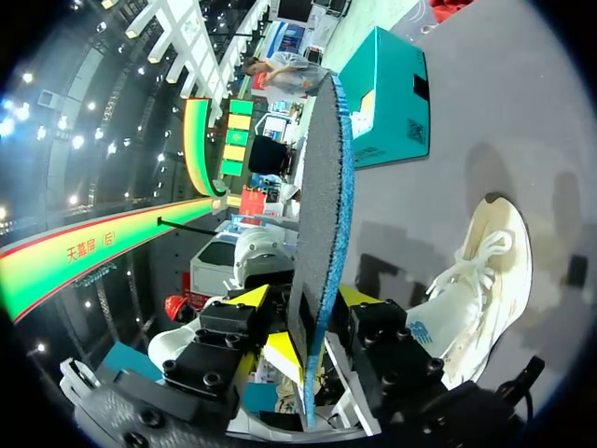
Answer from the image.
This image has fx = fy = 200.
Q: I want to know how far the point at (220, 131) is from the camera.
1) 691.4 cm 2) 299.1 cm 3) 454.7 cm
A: 1) 691.4 cm
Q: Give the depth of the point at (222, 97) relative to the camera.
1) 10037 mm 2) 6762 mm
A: 2) 6762 mm
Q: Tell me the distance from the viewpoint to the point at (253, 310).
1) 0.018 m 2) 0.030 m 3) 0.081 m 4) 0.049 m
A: 3) 0.081 m
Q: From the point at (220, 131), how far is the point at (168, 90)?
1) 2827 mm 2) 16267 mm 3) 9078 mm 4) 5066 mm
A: 1) 2827 mm
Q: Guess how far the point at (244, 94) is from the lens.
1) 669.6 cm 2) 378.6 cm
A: 1) 669.6 cm
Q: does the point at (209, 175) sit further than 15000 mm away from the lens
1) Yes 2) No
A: 2) No
